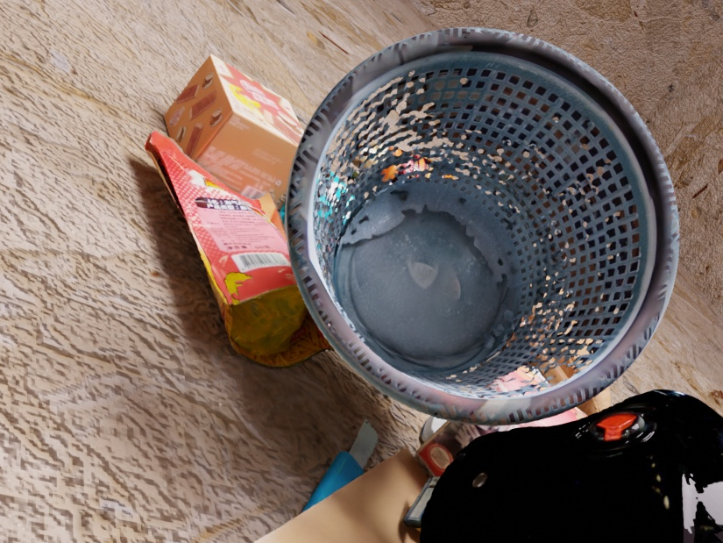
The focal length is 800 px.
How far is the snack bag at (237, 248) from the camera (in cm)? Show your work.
Edges: (166, 136), (267, 366)
Actual size ≈ 19.5 cm
Size in the image = √((267 − 166)² + (366 − 136)²) = 251 px
Depth = focal length × actual size / size in the image = 800 × 19.5 / 251 = 62.2 cm
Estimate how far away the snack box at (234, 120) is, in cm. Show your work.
Edges: (169, 106), (288, 183)
Actual size ≈ 12.9 cm
Size in the image = √((288 − 169)² + (183 − 106)²) = 142 px
Depth = focal length × actual size / size in the image = 800 × 12.9 / 142 = 72.7 cm
